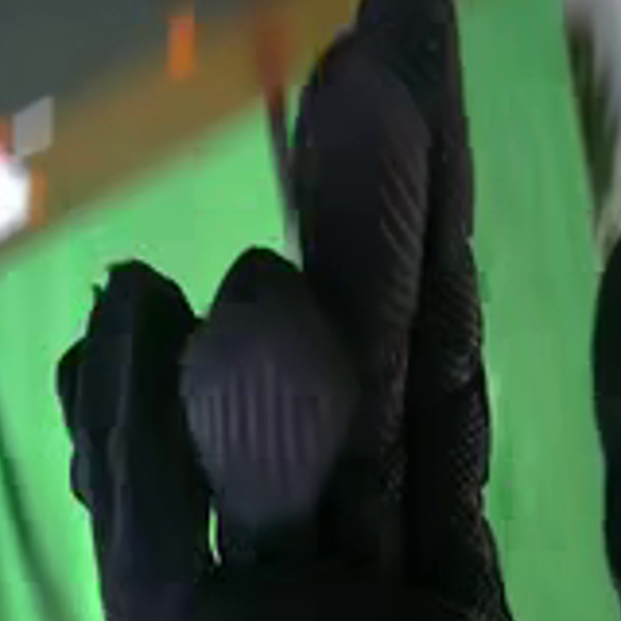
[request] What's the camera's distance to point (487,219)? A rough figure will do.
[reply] 1.3m
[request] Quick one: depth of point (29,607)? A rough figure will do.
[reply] 1.2m
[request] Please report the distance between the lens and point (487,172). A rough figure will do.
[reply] 1.3m
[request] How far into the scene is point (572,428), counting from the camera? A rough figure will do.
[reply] 1.3m
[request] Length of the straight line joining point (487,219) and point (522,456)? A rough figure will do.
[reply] 0.4m
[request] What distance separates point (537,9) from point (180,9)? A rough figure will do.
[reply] 1.3m
